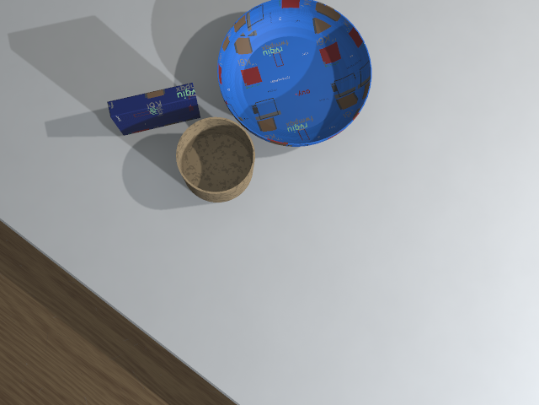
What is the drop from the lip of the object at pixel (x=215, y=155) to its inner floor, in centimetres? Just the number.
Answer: 4.8
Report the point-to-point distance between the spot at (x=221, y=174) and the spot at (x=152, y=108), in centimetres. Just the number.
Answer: 9.3
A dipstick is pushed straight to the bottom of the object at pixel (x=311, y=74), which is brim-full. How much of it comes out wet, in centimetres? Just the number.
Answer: 3.4
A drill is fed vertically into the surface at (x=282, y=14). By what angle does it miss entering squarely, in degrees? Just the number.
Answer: 54
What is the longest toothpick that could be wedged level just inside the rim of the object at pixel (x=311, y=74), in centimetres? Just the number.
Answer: 14.3
